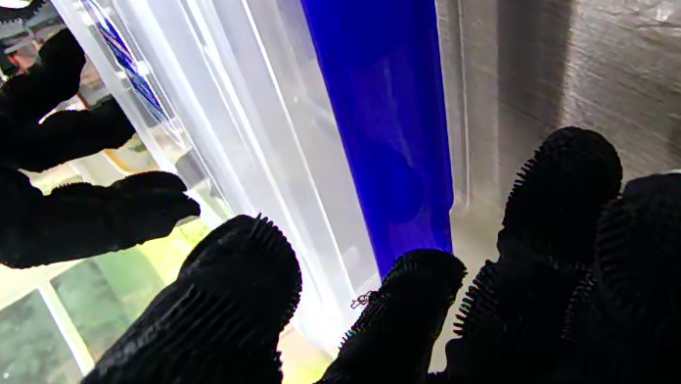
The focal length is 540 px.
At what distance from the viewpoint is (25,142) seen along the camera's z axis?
244 millimetres

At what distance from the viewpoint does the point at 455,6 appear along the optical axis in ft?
0.458

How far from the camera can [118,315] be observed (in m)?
0.615

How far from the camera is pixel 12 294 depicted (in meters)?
0.682

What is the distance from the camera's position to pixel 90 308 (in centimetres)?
63.3

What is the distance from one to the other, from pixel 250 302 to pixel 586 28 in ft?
0.295

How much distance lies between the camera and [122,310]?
620 millimetres

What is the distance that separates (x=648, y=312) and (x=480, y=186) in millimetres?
102

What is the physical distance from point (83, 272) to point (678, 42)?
0.697 meters

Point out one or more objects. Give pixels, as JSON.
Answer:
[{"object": "clear wall", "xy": [200, 27]}]

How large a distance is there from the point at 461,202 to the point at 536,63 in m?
0.084

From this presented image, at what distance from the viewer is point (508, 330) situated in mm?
117

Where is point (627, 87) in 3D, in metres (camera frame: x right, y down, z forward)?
(0.063, -0.023, 0.108)

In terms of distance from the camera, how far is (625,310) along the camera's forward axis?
0.087 meters

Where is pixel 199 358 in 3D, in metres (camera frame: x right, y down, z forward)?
(-0.023, 0.028, 0.097)
